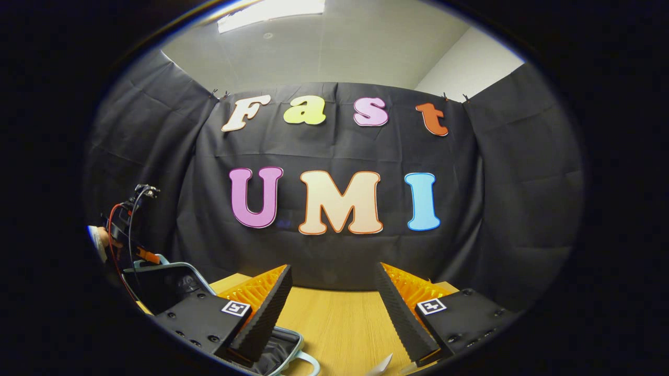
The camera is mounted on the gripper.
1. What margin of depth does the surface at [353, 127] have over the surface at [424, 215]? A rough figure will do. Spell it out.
one hundred ten millimetres
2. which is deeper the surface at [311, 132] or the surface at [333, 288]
the surface at [311, 132]
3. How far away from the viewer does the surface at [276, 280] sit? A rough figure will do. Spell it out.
one hundred eighteen millimetres
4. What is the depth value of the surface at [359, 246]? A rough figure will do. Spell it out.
seven hundred one millimetres
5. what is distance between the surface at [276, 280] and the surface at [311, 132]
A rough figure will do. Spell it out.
eight hundred seventeen millimetres
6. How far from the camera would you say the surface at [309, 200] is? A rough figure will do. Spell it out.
seven hundred twenty-eight millimetres
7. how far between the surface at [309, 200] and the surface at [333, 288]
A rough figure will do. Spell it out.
four hundred ninety-eight millimetres
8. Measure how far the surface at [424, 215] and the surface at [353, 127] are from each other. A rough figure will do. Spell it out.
six hundred twenty-four millimetres
